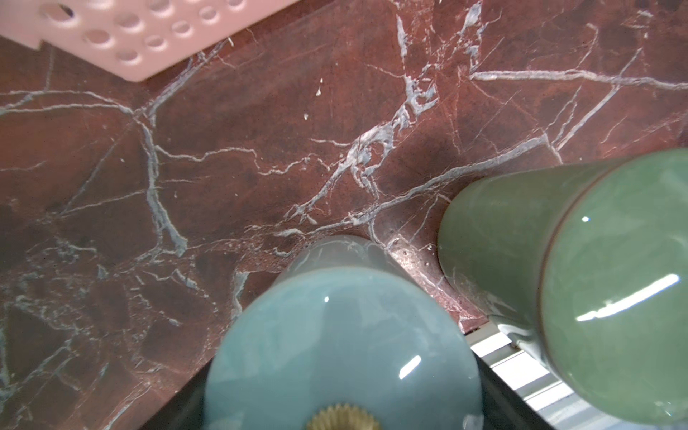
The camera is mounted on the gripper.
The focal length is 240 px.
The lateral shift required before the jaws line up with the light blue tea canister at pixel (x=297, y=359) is 1.2 centimetres left.
